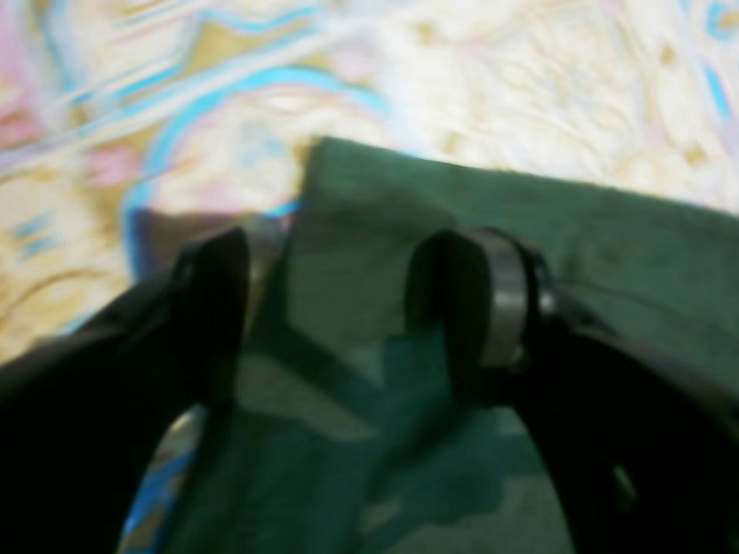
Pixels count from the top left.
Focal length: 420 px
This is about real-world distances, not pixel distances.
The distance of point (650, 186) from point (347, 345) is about 10.4 centimeters.
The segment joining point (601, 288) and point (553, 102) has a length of 5.7 centimeters.
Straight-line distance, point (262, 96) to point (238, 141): 1.5 centimeters.
